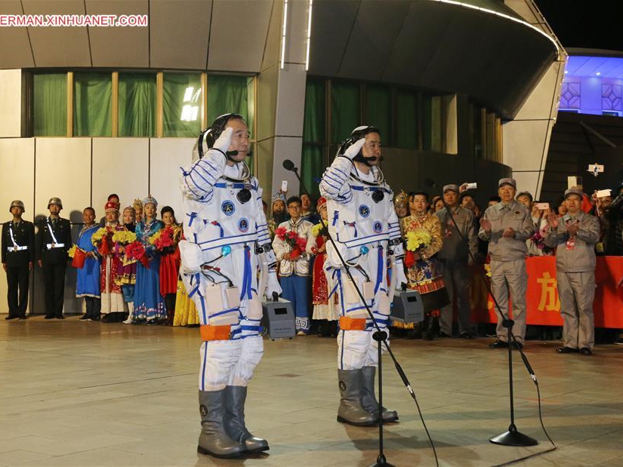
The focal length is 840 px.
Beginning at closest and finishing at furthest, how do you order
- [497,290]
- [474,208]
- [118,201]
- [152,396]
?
[152,396]
[497,290]
[474,208]
[118,201]

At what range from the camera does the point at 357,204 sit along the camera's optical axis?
287 inches

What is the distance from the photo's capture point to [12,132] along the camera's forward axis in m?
19.2

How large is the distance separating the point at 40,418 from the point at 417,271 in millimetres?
7517

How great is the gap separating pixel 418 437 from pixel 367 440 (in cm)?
40

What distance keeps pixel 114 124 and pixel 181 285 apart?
5.45 metres

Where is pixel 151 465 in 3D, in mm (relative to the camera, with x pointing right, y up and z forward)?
(-1034, -1502, 5458)

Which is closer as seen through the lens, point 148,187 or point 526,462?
point 526,462

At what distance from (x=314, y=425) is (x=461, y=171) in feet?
53.2

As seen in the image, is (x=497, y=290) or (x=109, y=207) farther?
(x=109, y=207)

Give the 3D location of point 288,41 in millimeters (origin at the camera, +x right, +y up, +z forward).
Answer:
(-489, 4141, 18223)

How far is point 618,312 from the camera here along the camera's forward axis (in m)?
12.6

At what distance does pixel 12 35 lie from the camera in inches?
743

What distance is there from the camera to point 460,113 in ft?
72.8

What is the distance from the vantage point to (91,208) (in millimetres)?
17960

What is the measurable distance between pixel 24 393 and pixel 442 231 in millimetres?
7613

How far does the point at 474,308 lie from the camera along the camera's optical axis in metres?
14.5

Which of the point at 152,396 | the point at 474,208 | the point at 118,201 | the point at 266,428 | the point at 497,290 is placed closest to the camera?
the point at 266,428

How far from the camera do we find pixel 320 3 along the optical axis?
18.4m

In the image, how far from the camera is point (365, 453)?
19.2ft

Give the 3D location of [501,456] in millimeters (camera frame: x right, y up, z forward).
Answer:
(1296, -1523, 5759)

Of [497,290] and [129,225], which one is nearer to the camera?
[497,290]

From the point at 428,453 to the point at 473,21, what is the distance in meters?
16.8
